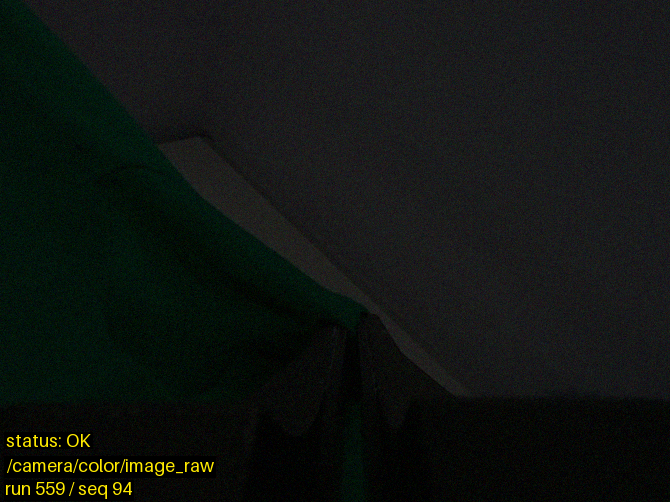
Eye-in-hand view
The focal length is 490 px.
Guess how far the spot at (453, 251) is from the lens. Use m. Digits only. 0.807
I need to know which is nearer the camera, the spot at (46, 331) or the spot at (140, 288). spot at (140, 288)
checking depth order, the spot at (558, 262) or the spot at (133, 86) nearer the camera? spot at (558, 262)
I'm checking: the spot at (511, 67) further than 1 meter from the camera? no
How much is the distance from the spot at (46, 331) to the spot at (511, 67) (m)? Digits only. 0.647
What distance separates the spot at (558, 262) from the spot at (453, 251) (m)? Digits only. 0.170
